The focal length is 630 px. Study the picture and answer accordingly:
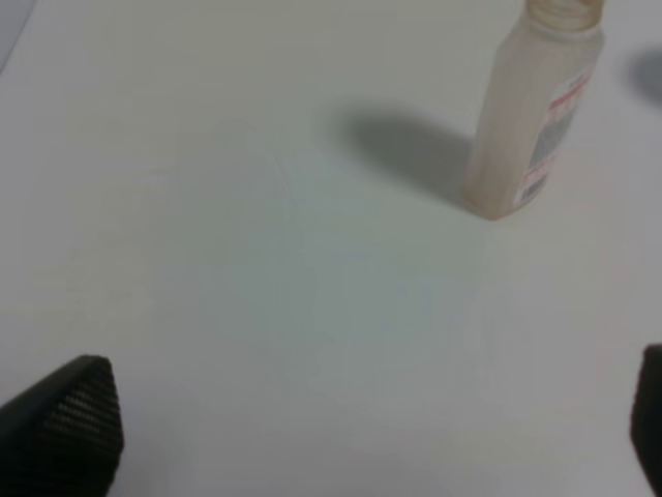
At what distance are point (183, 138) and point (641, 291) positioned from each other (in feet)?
1.057

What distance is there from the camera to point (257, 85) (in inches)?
19.75

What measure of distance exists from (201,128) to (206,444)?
9.55 inches

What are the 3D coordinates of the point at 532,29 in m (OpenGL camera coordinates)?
(0.101, 0.107, -0.316)

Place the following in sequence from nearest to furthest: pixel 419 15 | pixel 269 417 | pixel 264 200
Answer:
pixel 269 417 → pixel 264 200 → pixel 419 15

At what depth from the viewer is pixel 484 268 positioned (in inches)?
15.28

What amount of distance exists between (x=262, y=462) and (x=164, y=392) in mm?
65

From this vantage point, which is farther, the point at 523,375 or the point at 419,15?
the point at 419,15

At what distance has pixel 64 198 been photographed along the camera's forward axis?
423 mm

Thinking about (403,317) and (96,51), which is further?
(96,51)

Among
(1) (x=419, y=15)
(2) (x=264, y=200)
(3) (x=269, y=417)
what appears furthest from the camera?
(1) (x=419, y=15)

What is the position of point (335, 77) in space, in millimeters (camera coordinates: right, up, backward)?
(5, 136, -510)

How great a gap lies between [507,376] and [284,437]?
12.3 centimetres

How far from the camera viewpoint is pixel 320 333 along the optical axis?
1.173 ft

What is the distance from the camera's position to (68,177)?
17.12 inches

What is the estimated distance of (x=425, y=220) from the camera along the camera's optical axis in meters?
0.414

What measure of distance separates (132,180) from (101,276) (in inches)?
3.23

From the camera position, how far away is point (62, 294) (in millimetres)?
374

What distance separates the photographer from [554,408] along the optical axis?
330 millimetres

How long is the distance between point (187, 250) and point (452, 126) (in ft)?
0.713

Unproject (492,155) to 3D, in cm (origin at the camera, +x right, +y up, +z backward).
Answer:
(9.8, 5.4, -38.1)

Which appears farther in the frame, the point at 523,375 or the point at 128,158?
the point at 128,158

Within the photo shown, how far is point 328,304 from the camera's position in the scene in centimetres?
37.0
